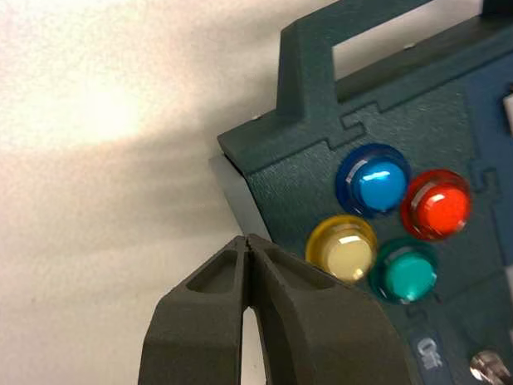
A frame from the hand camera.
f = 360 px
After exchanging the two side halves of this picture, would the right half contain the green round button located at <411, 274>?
no
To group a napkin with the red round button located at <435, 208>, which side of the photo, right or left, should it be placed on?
right
